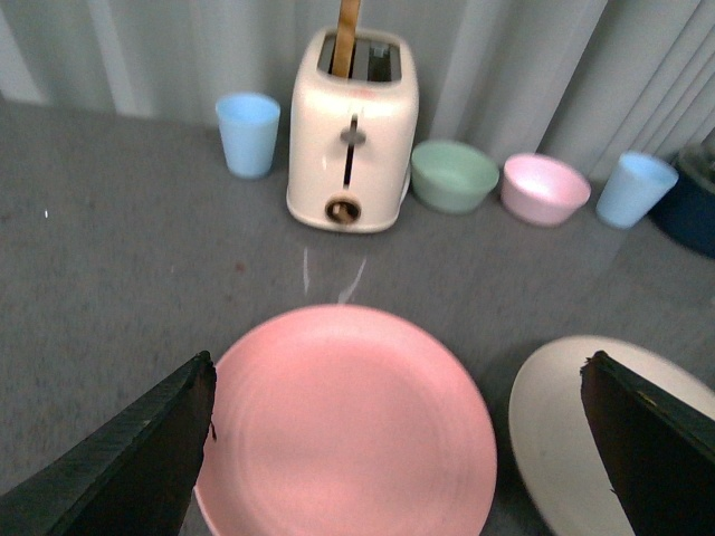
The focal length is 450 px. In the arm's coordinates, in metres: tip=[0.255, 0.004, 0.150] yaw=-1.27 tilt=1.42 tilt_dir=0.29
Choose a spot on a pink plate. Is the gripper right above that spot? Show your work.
Pink plate: pixel (345, 419)
Going straight down, the gripper lands: below the image
Gap right in the image ≈ 0.015 m
Gap up in the image ≈ 0.145 m
Image right, in the arm's axes = (cos(yaw), sin(yaw)) = (cos(-1.27), sin(-1.27)) = (0.296, -0.955)
Image up, in the arm's axes = (-sin(yaw), cos(yaw)) = (0.955, 0.296)
Move = gap right · image right + gap up · image up = 0.015 · (0.296, -0.955) + 0.145 · (0.955, 0.296) = (0.143, 0.029) m
Goal = tip + move = (0.255, 0.004) + (0.143, 0.029) = (0.398, 0.033) m
Distance to move = √(0.143² + 0.029²) = 0.146 m
Lined up (within 0.02 m)? 0.146 ≥ 0.02, so no
